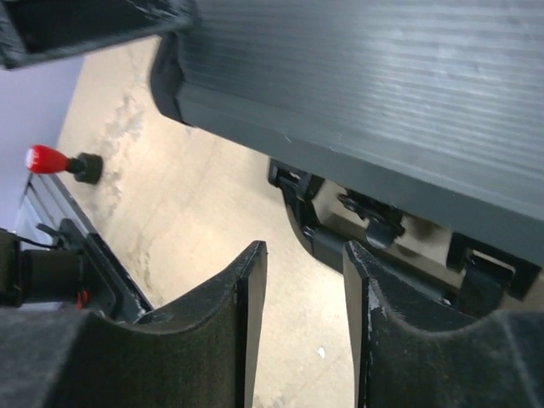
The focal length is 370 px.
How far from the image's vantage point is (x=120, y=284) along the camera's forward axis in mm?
433

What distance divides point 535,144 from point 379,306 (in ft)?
0.218

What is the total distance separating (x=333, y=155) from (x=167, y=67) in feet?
0.459

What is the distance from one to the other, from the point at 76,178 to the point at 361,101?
464 mm

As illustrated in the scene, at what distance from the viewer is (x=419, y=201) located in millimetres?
122

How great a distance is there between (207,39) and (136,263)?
287 mm

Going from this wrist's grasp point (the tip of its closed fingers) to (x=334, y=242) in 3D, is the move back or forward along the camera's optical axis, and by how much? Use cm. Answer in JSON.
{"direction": "forward", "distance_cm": 7.7}

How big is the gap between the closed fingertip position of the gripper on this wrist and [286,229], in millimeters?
135

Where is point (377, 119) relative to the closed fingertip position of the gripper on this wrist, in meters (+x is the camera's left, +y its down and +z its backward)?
(-0.025, -0.049, 0.017)

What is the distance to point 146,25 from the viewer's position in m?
0.180

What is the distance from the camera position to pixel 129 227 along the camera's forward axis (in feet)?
1.452

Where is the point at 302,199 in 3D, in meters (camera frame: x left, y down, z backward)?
(-0.018, -0.003, -0.218)

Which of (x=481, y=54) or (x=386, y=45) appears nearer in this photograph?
(x=481, y=54)

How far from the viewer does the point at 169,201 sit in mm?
395

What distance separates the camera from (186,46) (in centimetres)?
22.5

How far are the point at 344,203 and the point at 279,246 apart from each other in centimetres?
10.7

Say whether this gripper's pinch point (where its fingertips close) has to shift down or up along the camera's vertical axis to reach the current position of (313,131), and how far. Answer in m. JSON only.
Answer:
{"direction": "up", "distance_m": 0.048}

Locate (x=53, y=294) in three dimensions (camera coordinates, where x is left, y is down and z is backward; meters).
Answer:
(0.250, 0.105, -0.447)

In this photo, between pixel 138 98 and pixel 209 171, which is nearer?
pixel 209 171

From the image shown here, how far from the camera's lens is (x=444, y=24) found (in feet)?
0.395

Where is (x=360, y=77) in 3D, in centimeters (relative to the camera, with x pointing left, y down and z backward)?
(-3.4, -4.9, -14.0)

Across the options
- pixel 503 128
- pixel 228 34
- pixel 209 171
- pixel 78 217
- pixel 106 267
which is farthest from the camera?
pixel 78 217

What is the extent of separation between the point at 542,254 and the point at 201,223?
294 mm

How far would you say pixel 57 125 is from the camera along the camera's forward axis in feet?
2.186

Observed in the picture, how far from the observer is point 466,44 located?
114 mm

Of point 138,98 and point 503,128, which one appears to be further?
point 138,98

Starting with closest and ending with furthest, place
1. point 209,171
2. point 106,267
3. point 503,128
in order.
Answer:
point 503,128 → point 209,171 → point 106,267
